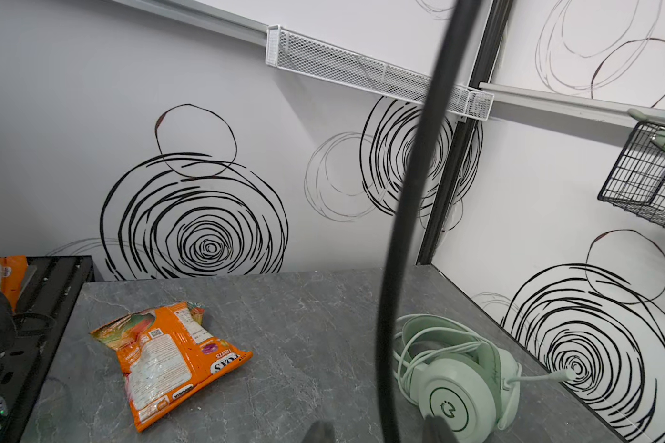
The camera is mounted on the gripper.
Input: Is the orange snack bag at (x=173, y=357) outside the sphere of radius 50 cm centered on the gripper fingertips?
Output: no
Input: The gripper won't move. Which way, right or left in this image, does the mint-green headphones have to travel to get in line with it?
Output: left
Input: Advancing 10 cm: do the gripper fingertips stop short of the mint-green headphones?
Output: yes
